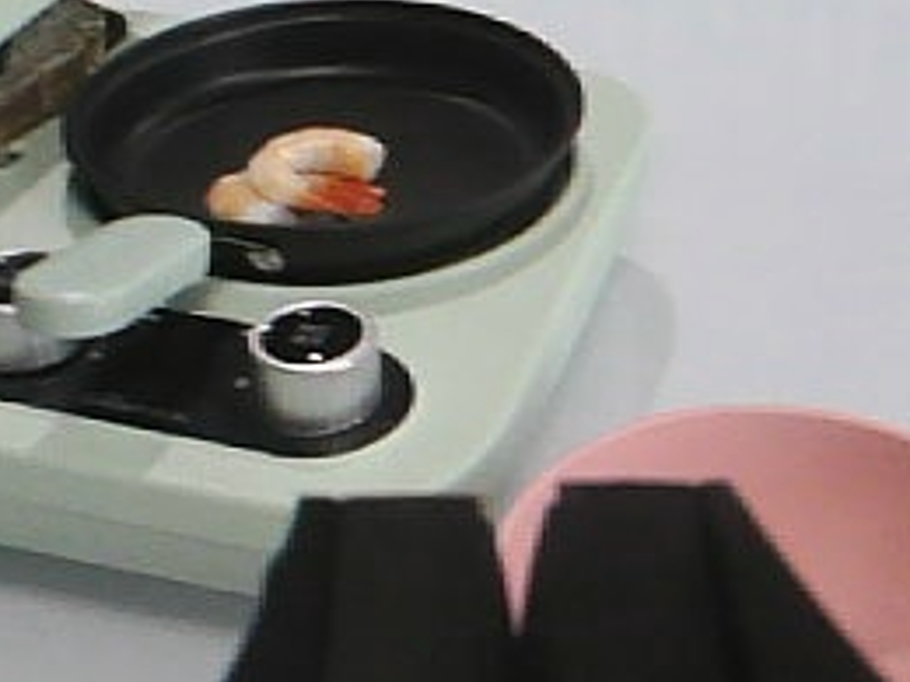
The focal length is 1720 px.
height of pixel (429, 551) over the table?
Around 249 millimeters
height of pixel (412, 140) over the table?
Around 56 millimeters
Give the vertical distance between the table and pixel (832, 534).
Around 45 millimeters
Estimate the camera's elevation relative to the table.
Around 318 millimeters
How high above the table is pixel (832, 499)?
Around 52 millimeters
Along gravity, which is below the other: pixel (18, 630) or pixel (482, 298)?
Pixel (18, 630)
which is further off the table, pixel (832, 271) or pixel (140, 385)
Pixel (140, 385)
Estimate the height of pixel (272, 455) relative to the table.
Around 59 millimeters
